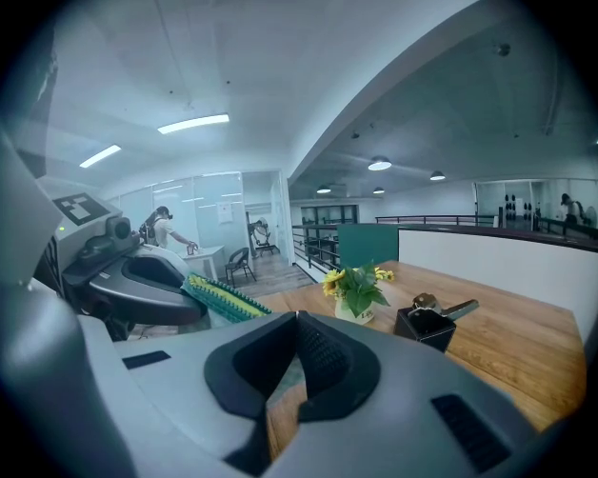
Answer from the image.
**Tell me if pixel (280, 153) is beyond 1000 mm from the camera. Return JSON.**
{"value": true}

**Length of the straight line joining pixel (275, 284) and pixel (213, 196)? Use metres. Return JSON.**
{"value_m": 2.20}

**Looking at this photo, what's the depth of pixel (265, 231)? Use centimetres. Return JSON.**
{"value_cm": 441}

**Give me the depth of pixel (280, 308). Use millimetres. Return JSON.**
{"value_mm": 503}

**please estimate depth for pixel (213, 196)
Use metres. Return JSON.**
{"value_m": 2.70}

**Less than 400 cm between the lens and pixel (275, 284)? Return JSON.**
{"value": true}

